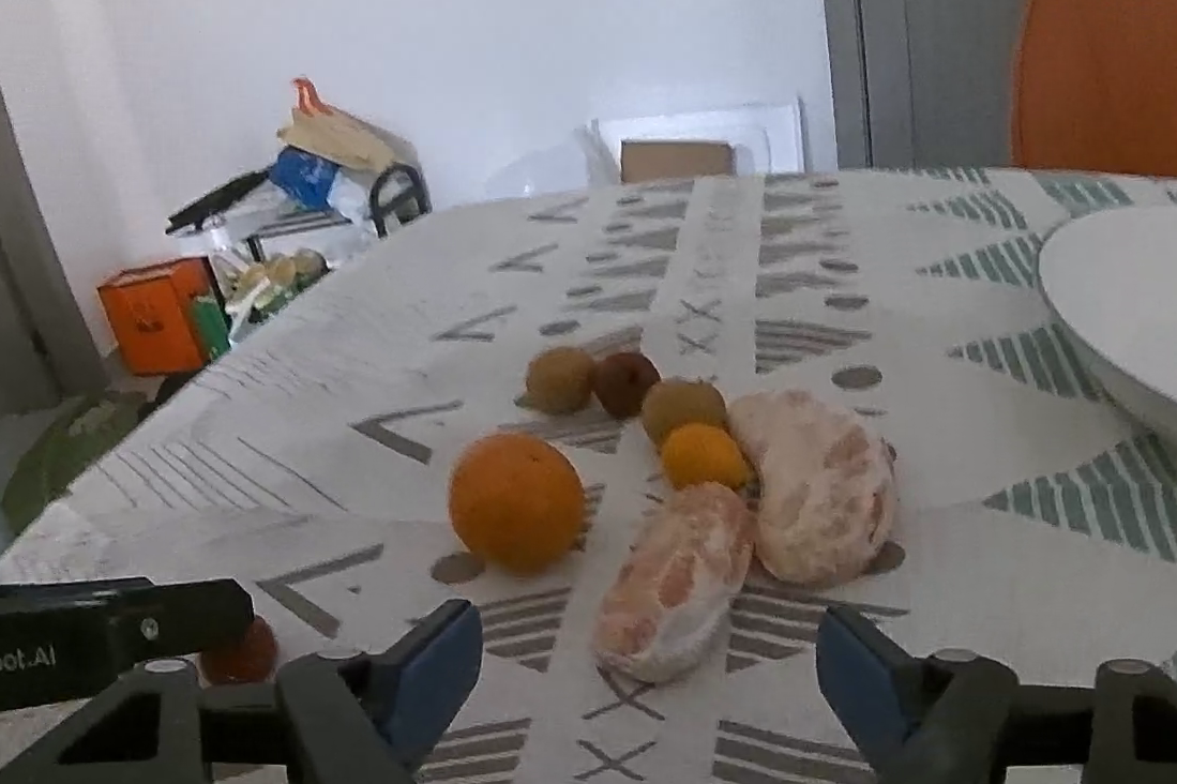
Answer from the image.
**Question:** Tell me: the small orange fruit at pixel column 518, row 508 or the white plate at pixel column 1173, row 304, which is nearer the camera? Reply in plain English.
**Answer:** That would be the small orange fruit.

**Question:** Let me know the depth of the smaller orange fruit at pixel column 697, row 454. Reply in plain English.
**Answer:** About 9.9 inches from the camera.

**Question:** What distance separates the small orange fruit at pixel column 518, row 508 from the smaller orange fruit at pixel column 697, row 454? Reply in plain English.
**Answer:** They're about 2.3 inches apart.

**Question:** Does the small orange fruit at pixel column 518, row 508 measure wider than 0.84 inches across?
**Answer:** yes

